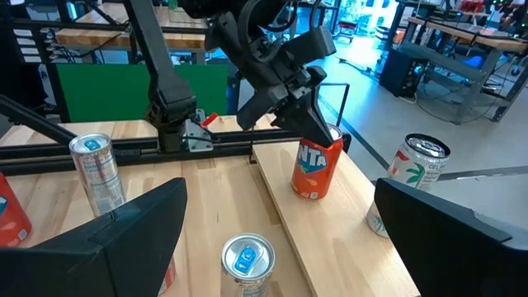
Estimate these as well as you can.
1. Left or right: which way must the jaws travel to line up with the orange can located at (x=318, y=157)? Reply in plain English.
To grasp the orange can located at (x=318, y=157), the jaws have to slide right.
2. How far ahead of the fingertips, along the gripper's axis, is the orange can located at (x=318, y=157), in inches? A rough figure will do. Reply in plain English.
To be level with the orange can located at (x=318, y=157), the gripper must still advance 11 inches.
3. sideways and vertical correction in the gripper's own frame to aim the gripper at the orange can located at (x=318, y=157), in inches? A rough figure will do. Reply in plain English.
To center the orange can located at (x=318, y=157) on the tool axis, the gripper moves 3 inches to the right and 4 inches down.
